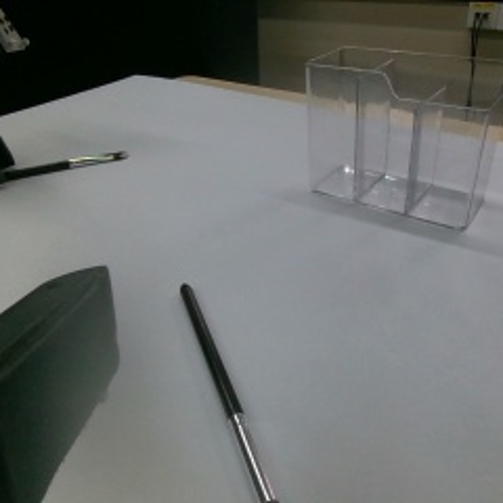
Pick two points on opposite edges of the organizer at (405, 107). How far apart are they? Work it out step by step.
Physical span ≈ 11.5 cm
Edges: (388, 210), (410, 52)
Span in pixels = √((410 − 388)² + (210 − 52)²) = 160 px
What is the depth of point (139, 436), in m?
0.197
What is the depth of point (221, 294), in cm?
27.1
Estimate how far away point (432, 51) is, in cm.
144.5
